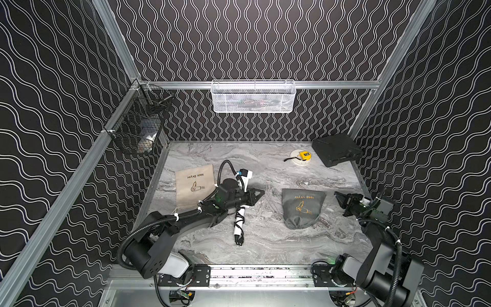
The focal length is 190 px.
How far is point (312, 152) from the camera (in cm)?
117.4
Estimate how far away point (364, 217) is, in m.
0.663
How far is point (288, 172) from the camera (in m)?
1.085
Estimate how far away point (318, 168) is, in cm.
111.1
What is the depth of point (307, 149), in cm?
119.3
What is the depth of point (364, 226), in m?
0.656
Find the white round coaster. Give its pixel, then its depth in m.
(295, 153), 1.168 m
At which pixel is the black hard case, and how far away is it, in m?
(343, 147), 1.143 m
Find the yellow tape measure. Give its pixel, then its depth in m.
(305, 155), 1.128 m
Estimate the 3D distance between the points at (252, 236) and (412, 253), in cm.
64.7
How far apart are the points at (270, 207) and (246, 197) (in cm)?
26.2
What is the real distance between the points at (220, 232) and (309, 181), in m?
0.542
